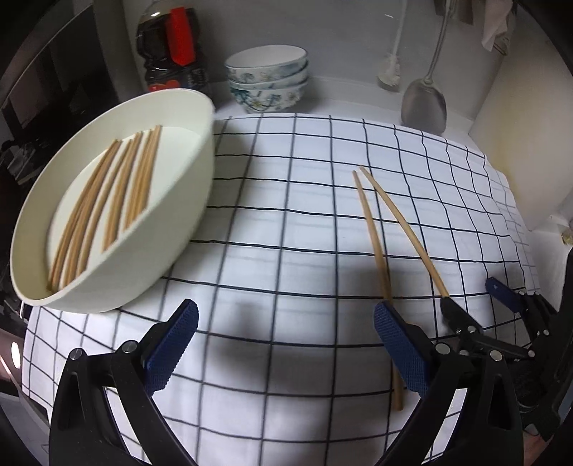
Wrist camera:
How much extra depth does the point at <391, 81> have over the point at <379, 307> (centimetres)?

18 centimeters

Give me the range from the camera to the point at <283, 205>. Measure in centimetres.

21 centimeters

Let me know the depth of the point at <321, 156>. Measure in centimetres.

24 centimeters

I want to know how far the point at <151, 194> is from the camera. Measure in centimetres.

19 centimeters

How far off is the point at <112, 172> from whoever took this picture (centimetres)?

21 centimeters

What's the 3D distance the point at <271, 256> to the point at <112, 172> (centimetres)?

23 centimeters

Is the point at <271, 256> less than 30 centimeters away from where the picture was taken? (Y/N)

Y

